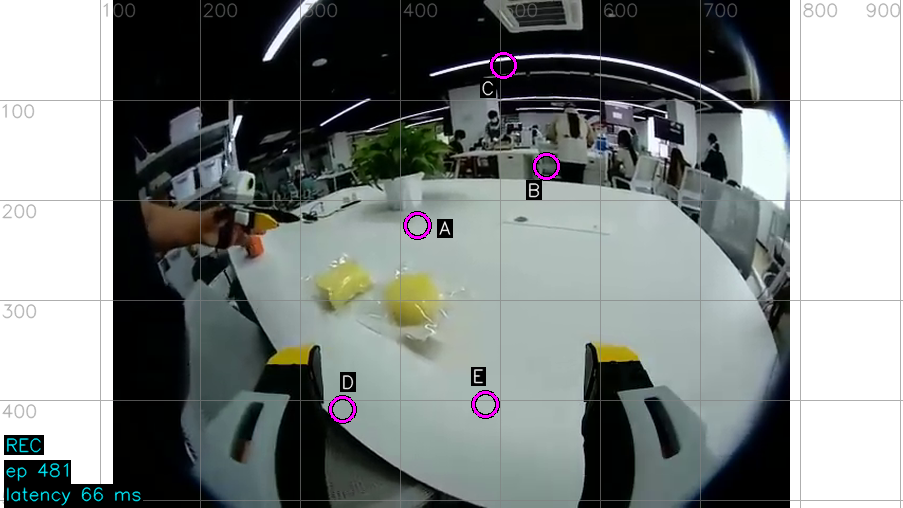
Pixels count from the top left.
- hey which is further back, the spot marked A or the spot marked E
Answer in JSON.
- {"result": "spot marked A"}
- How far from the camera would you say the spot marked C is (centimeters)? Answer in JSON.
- {"result_cm": 347.1}
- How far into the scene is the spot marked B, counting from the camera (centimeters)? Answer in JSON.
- {"result_cm": 291.7}
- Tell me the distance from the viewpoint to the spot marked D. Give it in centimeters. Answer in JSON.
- {"result_cm": 18.2}
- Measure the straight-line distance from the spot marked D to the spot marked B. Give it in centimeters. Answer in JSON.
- {"result_cm": 341.5}
